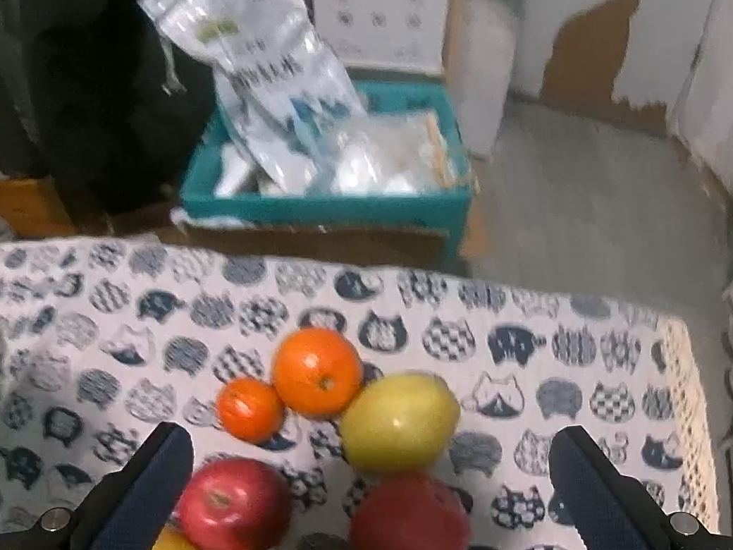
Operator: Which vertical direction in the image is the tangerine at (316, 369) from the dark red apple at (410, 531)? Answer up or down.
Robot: Up.
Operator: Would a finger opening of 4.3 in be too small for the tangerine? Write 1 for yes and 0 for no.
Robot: 0
